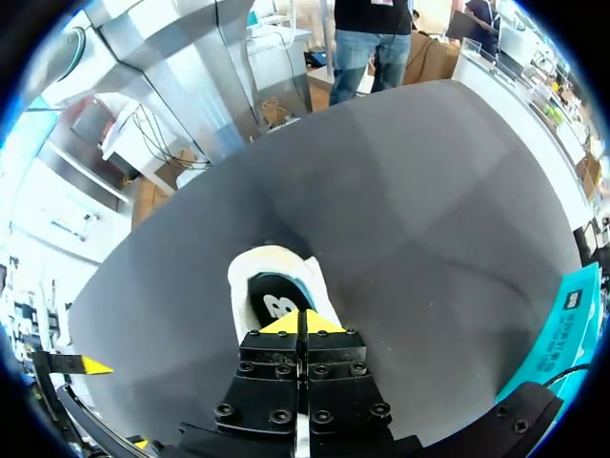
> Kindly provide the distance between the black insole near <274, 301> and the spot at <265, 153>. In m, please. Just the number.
0.258
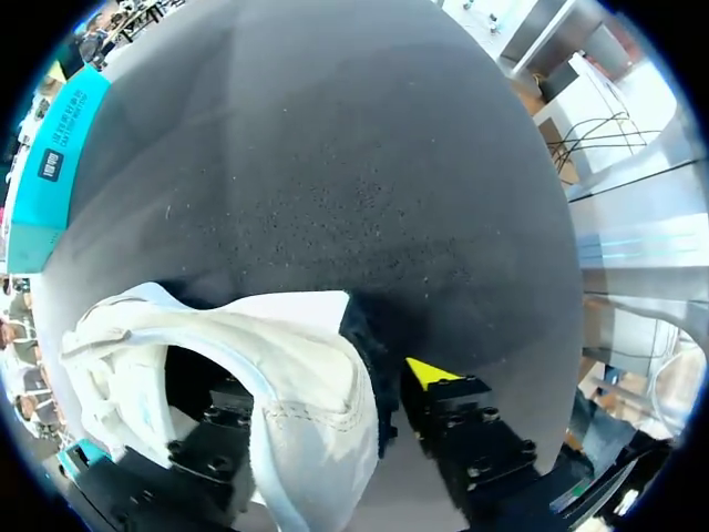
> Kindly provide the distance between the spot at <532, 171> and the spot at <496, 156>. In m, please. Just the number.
0.043
